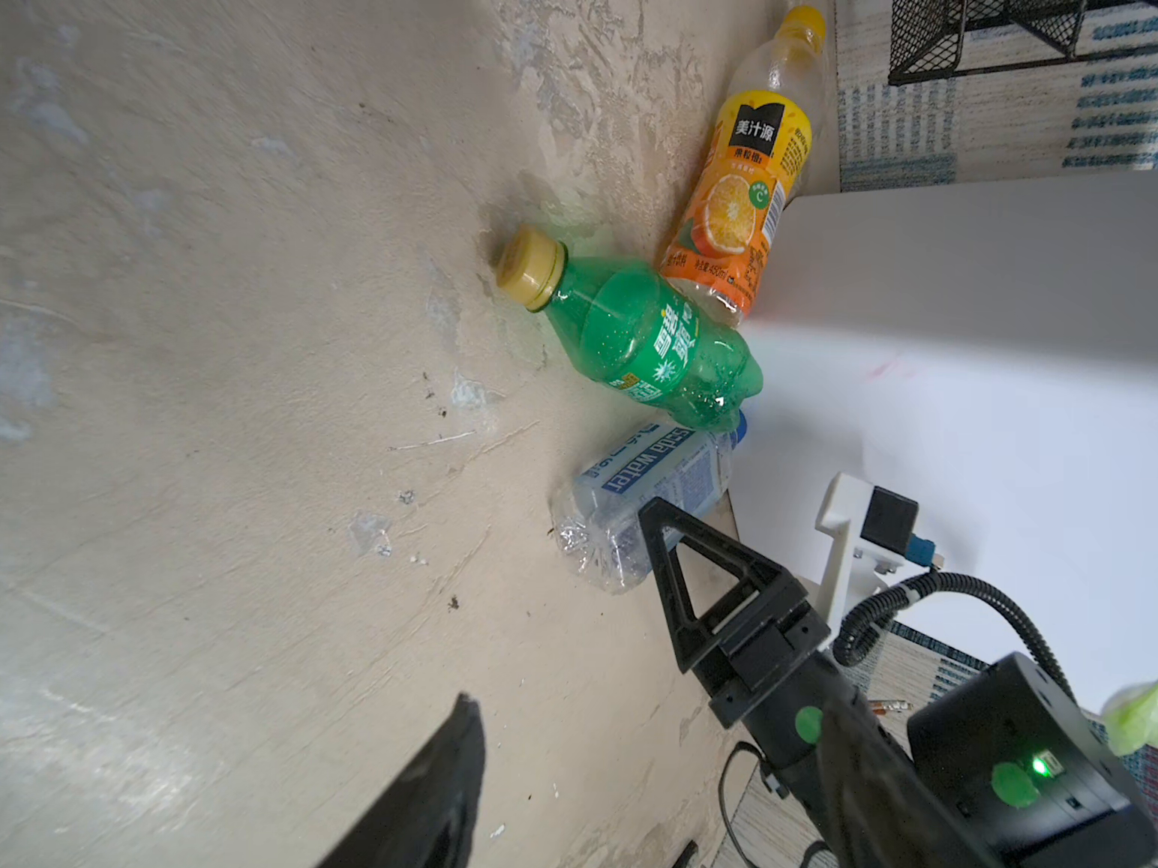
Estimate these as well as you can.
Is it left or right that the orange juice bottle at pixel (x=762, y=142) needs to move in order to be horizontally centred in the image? left
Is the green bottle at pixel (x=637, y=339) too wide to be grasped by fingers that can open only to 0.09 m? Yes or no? No
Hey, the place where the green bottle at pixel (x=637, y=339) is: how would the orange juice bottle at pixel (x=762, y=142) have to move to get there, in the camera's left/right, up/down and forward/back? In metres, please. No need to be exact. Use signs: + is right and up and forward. [-0.07, -0.12, -0.06]
